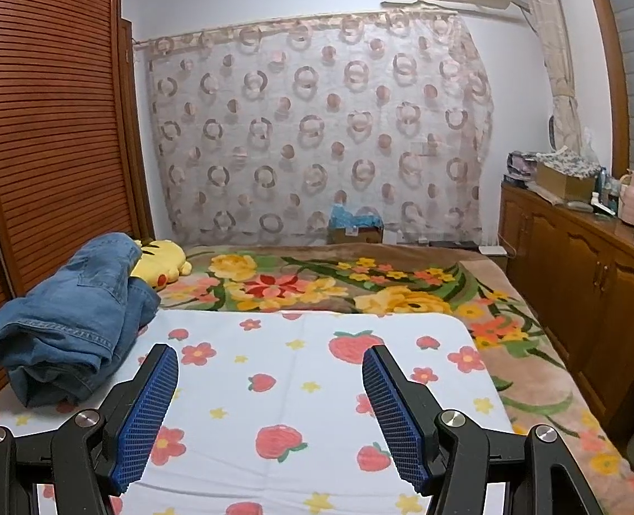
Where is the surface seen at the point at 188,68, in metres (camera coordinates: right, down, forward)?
(-0.784, -1.242, 1.938)

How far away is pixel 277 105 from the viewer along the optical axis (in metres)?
2.03

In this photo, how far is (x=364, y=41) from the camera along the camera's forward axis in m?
1.86

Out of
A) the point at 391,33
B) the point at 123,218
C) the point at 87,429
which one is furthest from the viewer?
the point at 391,33

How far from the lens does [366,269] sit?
1.40m

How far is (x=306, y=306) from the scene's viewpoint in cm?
113.6

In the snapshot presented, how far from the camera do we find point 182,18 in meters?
1.84

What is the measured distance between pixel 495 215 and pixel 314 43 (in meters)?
1.58

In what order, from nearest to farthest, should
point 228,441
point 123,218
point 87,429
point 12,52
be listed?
point 87,429 < point 228,441 < point 12,52 < point 123,218

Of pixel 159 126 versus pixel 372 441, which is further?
pixel 159 126

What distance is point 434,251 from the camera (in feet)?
5.13

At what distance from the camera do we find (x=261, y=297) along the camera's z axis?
1.19 meters

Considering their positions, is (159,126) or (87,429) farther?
(159,126)

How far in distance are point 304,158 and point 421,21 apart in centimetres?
119.9

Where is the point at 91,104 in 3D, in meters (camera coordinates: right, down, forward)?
(-0.790, -0.569, 0.996)

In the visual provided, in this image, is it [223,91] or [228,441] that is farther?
[223,91]

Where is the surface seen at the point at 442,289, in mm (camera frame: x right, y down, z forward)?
(461, 114, 1231)

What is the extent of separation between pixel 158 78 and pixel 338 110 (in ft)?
3.97

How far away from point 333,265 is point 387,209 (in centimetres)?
92.3

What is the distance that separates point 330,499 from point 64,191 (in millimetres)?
1127

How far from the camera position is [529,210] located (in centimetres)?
174.4

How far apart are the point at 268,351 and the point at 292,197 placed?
5.967 feet

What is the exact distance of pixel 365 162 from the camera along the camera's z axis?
6.982 ft
